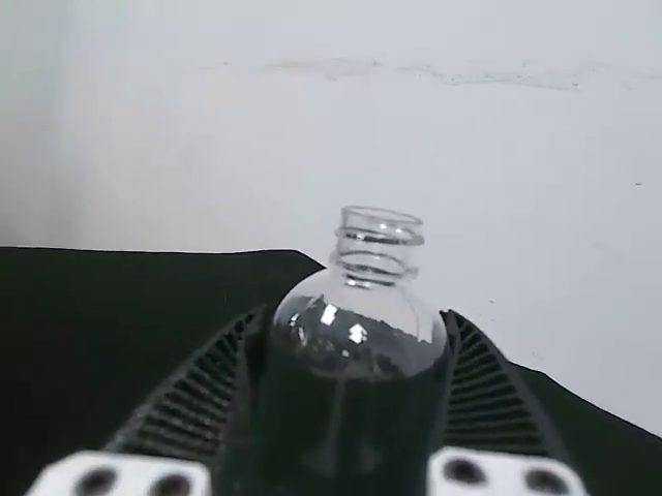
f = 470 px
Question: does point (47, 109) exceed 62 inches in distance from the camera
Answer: no

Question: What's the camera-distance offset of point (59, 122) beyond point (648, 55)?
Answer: ~12.8 inches

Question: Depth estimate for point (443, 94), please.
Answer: ~15.2 inches

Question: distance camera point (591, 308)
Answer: ~13.8 inches

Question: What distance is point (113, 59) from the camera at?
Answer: ~22.5 inches

